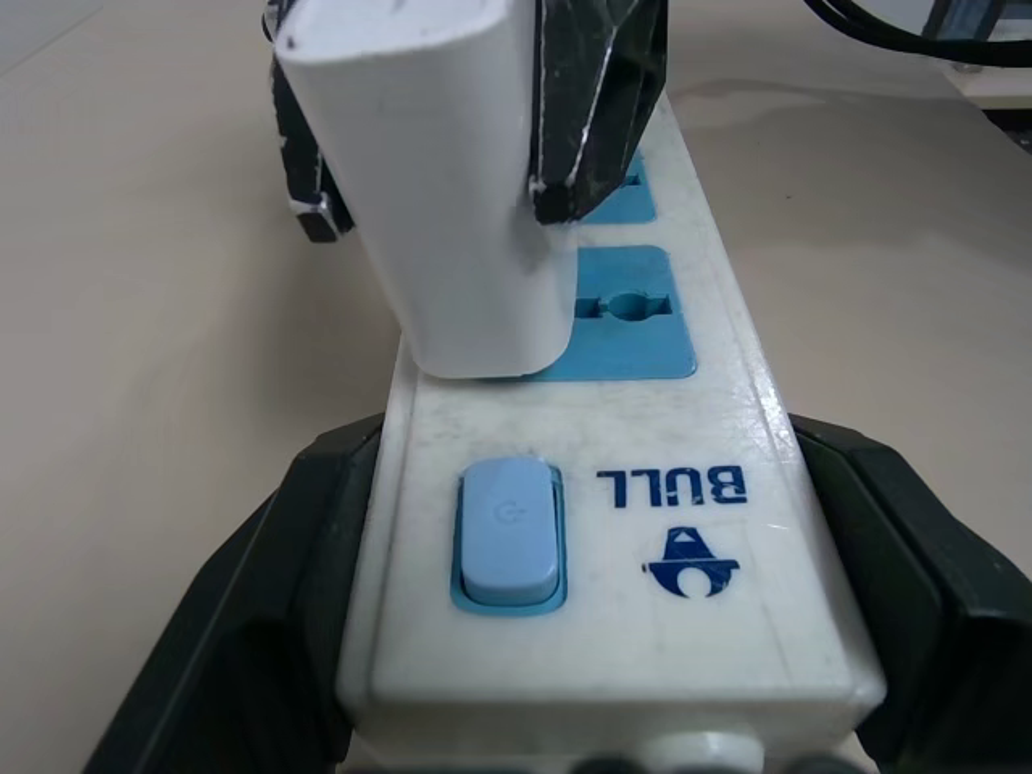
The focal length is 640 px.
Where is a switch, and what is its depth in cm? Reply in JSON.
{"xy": [507, 534], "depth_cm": 7.2}
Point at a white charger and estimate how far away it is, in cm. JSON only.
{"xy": [436, 194], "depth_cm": 6.4}
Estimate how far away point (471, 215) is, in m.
0.066
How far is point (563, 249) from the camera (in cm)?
8.2
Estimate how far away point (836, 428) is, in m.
0.088
